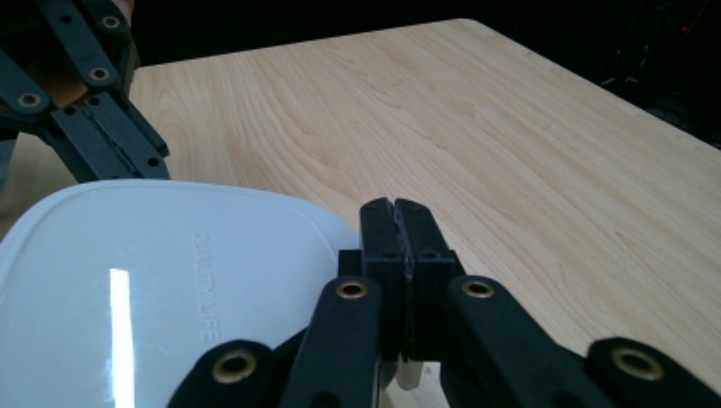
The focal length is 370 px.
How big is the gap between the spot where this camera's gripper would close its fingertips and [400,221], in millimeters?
13

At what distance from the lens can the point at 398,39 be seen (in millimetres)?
524

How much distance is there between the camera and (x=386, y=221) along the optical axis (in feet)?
0.323

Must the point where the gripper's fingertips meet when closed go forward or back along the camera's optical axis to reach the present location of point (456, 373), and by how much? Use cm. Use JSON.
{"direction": "back", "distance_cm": 4.1}

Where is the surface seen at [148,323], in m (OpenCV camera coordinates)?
(-0.044, 0.025, 0.076)

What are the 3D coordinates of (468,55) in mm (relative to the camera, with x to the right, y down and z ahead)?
(146, -200, 497)

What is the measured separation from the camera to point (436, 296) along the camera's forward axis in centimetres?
7.9

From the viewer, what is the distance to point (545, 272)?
0.248 metres

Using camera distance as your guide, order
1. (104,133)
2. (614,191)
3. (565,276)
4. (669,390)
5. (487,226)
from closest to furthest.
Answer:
(669,390) → (104,133) → (565,276) → (487,226) → (614,191)

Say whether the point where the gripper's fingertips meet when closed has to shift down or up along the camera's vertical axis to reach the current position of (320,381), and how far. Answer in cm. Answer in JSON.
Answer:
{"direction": "down", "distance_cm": 1.8}

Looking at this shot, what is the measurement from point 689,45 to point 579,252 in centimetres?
213.0

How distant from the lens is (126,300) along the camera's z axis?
7.7cm

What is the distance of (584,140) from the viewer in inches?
14.19

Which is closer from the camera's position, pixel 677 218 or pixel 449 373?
pixel 449 373

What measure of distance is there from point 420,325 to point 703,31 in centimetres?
231.9

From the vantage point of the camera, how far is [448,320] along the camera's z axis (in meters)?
0.069

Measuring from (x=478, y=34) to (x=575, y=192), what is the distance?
34.5 cm

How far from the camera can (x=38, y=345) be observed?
68mm

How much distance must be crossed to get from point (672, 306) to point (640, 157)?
0.554ft

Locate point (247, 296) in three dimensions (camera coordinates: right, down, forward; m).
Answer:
(-0.026, 0.021, 0.085)

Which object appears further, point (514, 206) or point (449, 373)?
point (514, 206)

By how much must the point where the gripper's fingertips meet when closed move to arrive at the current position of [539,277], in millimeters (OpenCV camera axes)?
(111, 43, 132)

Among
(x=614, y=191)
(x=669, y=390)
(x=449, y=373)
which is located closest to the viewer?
(x=669, y=390)

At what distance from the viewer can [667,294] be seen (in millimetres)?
237

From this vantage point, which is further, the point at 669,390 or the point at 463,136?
the point at 463,136

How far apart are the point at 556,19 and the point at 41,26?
188.4cm

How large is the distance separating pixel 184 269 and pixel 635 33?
2059 mm
